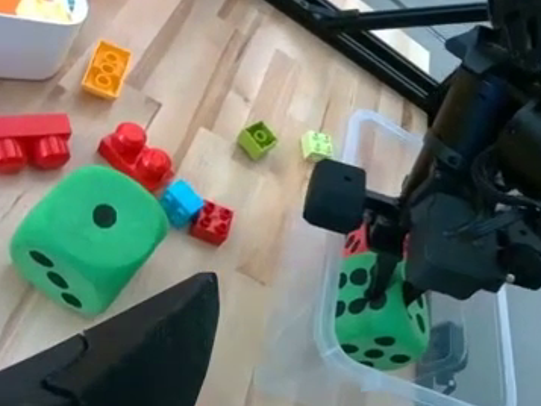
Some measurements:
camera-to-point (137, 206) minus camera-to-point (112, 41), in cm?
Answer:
Approximately -17.1cm.
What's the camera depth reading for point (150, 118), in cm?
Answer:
It's 51.9cm away.
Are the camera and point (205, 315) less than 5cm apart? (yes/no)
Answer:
no
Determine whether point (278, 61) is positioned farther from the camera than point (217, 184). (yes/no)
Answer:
yes
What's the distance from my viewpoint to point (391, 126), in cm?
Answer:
Approximately 45.4cm.
